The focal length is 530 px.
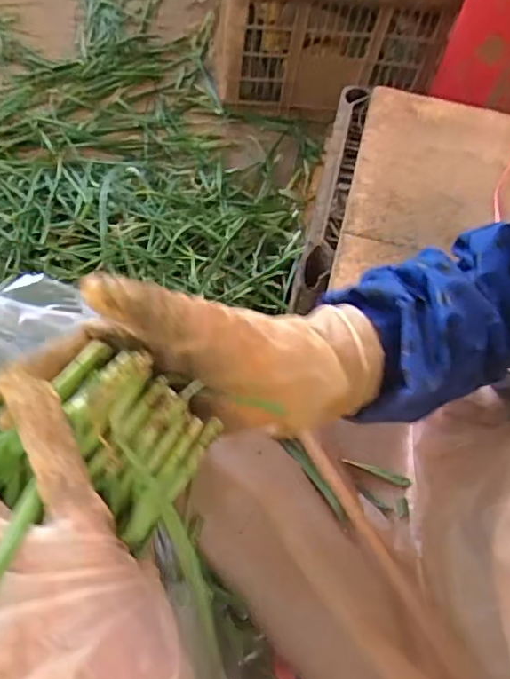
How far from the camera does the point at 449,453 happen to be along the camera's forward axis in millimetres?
391

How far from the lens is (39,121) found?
108.9cm

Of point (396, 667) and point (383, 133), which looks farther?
point (383, 133)

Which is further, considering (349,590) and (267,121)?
(267,121)

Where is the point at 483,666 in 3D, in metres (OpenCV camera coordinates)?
(0.126, 0.183, 0.289)

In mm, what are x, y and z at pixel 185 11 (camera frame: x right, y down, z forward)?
(-183, -797, 1374)

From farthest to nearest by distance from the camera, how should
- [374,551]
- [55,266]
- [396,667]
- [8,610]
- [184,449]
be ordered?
[55,266], [374,551], [396,667], [184,449], [8,610]

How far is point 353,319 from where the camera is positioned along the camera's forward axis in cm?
31.5

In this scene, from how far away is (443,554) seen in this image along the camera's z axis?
0.330 metres

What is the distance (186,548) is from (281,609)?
0.109 meters

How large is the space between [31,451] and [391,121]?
2.346 feet

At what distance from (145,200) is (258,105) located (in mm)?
395

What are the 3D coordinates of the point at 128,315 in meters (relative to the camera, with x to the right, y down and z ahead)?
(-0.061, -0.010, 0.244)

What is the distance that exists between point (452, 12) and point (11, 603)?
1.227 metres

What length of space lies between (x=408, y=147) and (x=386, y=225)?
0.149 metres

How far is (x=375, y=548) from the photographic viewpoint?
0.347 m

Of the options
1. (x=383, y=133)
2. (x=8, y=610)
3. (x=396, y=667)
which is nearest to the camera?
(x=8, y=610)

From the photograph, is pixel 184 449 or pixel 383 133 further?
pixel 383 133

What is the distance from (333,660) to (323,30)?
1.088 m

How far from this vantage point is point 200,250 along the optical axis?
0.921 meters

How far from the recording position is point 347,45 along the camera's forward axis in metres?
1.102

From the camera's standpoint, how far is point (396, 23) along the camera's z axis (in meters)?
1.079

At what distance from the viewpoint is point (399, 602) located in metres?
0.327
